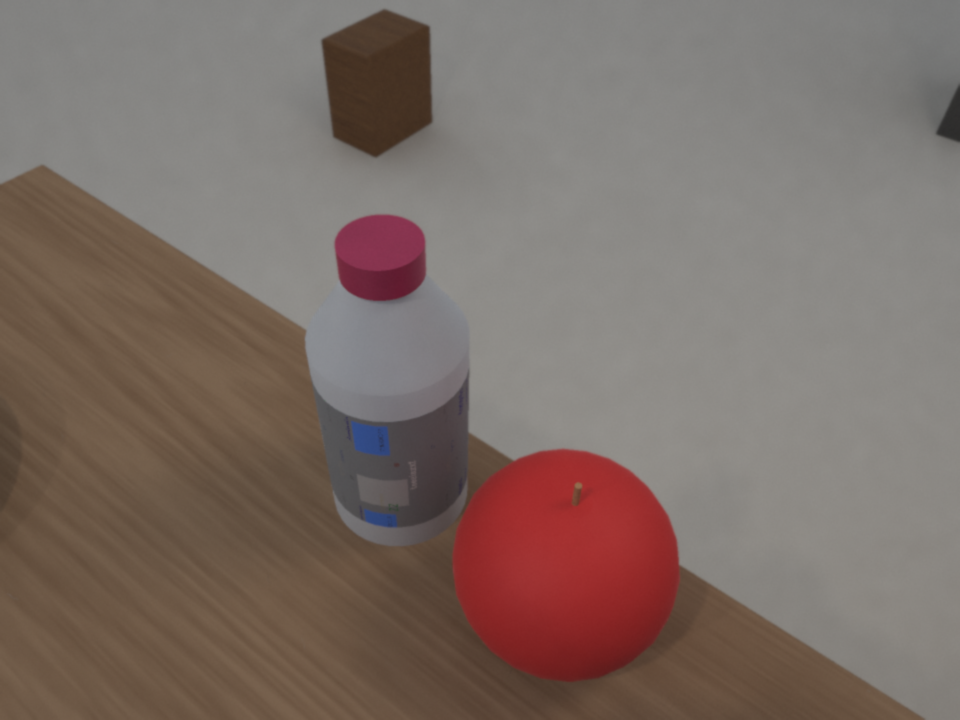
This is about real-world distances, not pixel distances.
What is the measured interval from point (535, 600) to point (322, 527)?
0.415 ft

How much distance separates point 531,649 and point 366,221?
155 mm

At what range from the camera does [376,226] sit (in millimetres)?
278

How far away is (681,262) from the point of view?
69.43 inches

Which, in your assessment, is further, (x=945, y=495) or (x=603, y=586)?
(x=945, y=495)

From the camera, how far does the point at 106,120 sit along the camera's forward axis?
6.931ft

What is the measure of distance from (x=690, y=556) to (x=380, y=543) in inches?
39.92

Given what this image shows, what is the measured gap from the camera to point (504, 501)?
0.940ft

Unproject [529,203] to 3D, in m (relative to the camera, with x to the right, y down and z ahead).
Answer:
(0.114, -0.361, 1.900)

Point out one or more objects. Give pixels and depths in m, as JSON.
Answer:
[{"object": "bottle", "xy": [391, 386], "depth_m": 0.283}]

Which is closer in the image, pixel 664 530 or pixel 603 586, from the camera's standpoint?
pixel 603 586

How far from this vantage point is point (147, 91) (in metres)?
2.218

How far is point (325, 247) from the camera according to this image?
1775mm

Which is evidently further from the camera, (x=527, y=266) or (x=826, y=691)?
(x=527, y=266)

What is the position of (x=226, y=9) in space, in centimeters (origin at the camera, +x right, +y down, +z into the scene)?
(-79.4, -109.7, 257.7)

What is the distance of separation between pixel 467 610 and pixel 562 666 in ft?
0.125

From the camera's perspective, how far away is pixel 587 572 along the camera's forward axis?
26.8 centimetres

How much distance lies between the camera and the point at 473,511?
296mm
